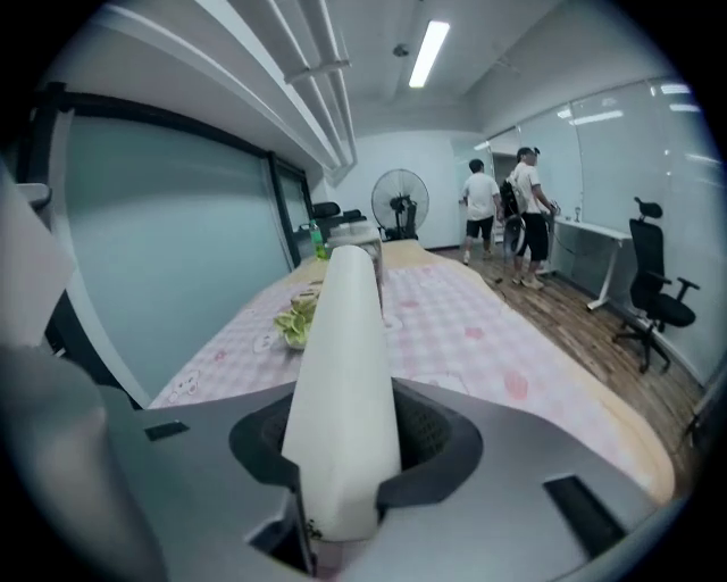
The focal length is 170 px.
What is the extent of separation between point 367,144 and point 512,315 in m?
3.454

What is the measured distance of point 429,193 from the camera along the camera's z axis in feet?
9.151

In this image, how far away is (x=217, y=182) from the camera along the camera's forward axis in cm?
76.2

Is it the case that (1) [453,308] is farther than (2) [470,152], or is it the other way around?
(2) [470,152]

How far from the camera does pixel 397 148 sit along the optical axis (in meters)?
2.480

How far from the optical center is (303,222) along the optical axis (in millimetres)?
2025

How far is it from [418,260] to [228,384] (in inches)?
26.00

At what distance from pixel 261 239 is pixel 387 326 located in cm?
134.9

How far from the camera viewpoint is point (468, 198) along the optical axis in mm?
2140

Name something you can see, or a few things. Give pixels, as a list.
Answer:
- white bar (341,352)

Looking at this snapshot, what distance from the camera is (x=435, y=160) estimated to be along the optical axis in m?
2.528

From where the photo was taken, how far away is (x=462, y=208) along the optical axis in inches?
112.50

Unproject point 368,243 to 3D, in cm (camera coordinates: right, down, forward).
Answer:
(1.1, -7.3, 25.3)

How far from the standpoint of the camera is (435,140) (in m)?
2.366

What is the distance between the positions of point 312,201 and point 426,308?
2.318m

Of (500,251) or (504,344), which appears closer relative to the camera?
(504,344)

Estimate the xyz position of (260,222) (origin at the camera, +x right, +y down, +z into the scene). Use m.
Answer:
(-0.820, -0.569, 1.220)

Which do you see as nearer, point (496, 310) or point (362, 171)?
point (496, 310)
